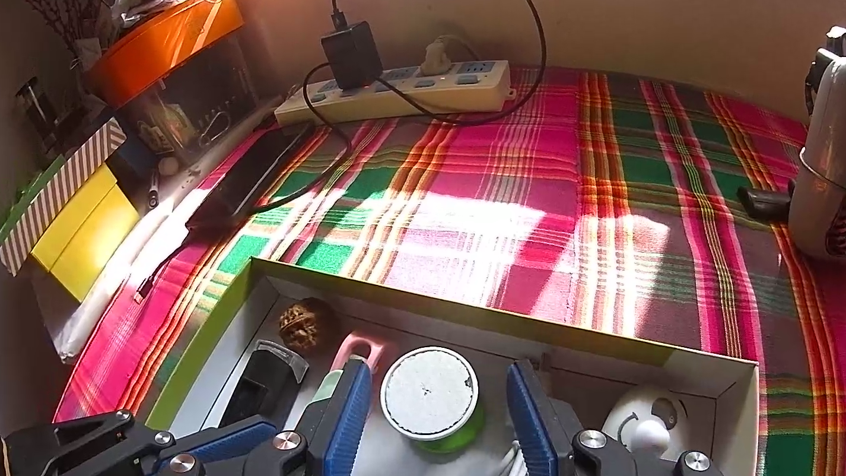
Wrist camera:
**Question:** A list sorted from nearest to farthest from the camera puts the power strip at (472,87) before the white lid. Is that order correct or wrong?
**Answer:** Wrong

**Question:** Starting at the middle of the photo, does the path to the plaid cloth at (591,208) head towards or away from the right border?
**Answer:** Towards

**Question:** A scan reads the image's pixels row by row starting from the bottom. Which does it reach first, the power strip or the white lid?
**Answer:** The white lid

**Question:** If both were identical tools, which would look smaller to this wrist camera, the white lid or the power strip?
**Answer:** The power strip

